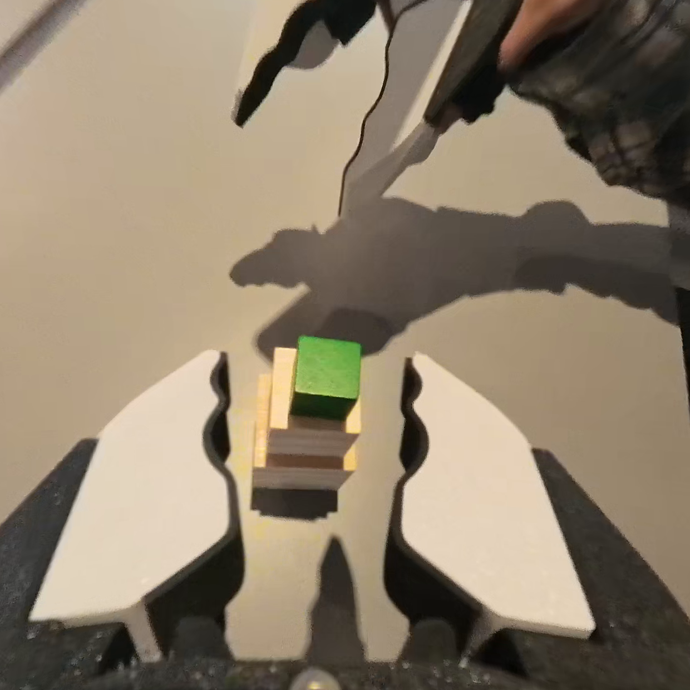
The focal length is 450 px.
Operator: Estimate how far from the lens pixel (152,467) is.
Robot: 80 millimetres
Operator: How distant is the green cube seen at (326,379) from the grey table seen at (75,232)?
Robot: 250 millimetres
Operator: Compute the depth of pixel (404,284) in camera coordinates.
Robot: 349 millimetres
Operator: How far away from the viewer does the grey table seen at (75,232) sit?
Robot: 315 millimetres
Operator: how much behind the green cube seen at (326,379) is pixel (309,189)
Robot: 208 millimetres
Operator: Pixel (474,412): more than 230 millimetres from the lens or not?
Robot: no
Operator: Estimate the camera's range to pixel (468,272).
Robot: 367 millimetres
